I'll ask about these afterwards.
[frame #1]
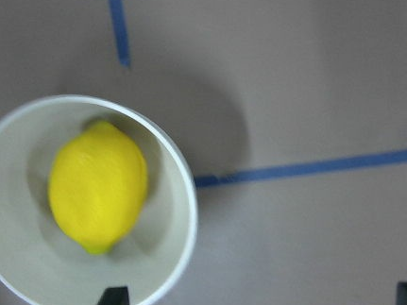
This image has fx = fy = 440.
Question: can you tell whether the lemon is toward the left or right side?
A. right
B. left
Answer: B

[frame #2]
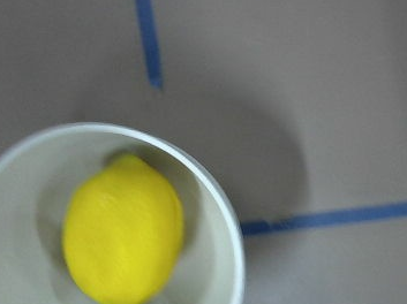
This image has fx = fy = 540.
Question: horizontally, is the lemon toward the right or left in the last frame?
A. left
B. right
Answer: A

